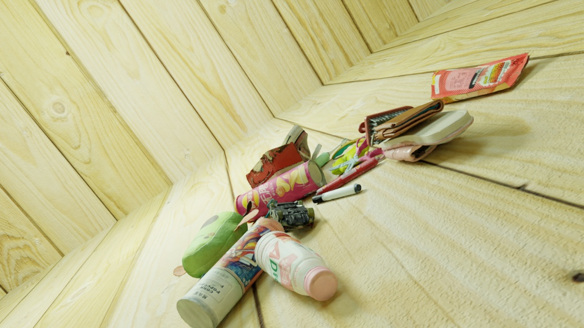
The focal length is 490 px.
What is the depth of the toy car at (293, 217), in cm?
92.8
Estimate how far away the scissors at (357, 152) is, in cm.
103.7
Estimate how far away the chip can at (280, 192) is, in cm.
109.0
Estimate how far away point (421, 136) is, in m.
0.841
